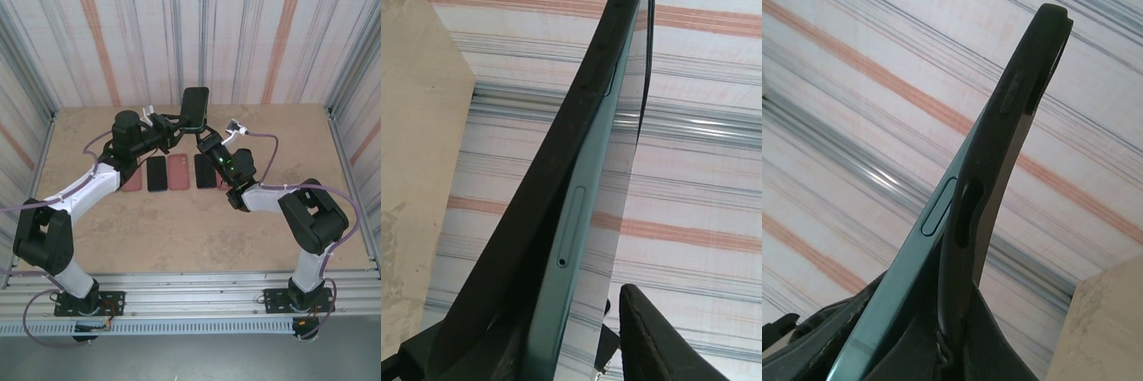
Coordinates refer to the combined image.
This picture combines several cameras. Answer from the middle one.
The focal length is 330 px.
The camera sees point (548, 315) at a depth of 0.07 meters.
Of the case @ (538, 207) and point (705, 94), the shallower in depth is the case @ (538, 207).
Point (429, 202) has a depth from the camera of 0.60 meters.
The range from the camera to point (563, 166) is 0.08 meters.
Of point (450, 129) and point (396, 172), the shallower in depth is point (396, 172).
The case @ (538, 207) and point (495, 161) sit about 0.71 meters from each other.
